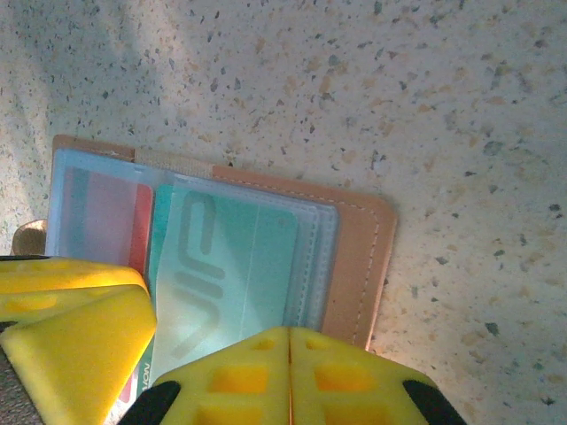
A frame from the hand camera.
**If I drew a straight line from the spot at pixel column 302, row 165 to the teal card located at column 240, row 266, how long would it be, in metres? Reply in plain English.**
Looks like 0.036 m.

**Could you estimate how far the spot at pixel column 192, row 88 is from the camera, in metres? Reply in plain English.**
Close to 0.120 m.

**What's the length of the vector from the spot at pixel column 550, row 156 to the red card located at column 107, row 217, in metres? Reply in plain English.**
The distance is about 0.145 m.

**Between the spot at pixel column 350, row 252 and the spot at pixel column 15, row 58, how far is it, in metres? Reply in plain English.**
It comes to 0.214 m.

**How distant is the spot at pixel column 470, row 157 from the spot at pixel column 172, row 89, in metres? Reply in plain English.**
Looks like 0.101 m.

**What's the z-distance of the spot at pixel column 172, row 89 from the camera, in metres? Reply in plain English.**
I'd estimate 0.126 m.

